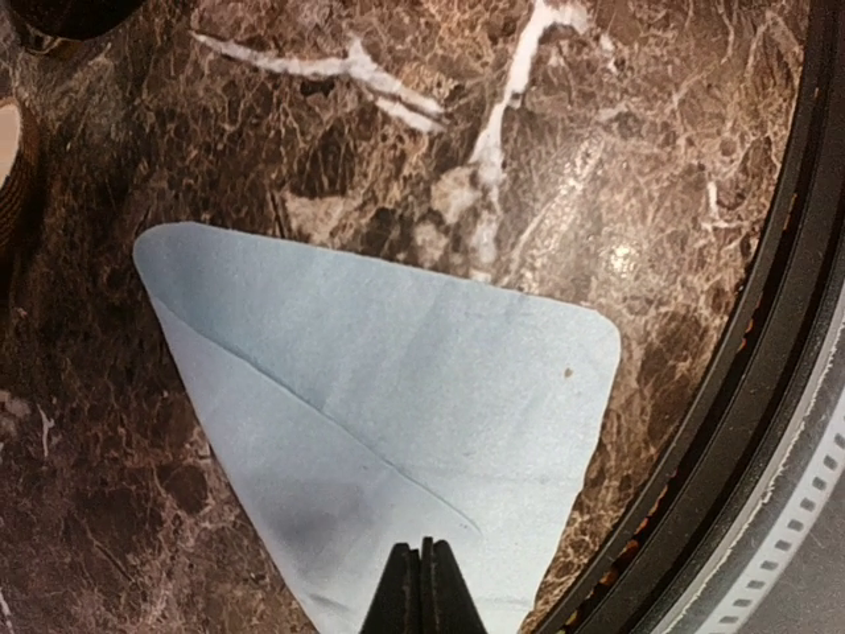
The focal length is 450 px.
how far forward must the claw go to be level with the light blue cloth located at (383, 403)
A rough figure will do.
3 cm
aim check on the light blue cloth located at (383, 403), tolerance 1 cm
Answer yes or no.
No
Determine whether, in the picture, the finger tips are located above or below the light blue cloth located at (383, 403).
Below
